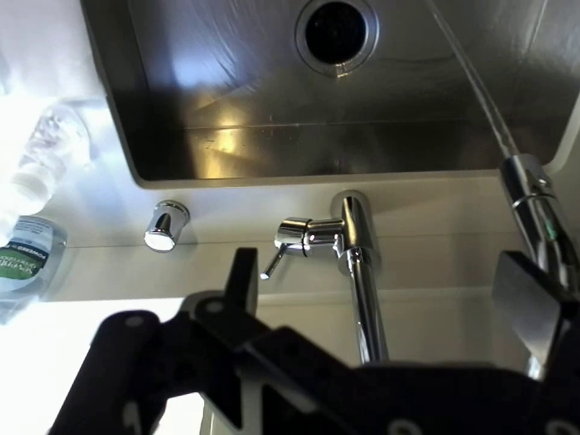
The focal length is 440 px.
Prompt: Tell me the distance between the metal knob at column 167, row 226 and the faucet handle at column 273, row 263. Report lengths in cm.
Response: 14.7 cm

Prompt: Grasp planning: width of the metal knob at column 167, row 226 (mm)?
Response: 41 mm

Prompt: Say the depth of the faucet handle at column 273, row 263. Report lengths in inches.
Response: 21.0 in

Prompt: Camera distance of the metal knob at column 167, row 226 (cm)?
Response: 56.4 cm

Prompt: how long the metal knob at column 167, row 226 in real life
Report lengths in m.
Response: 0.071 m

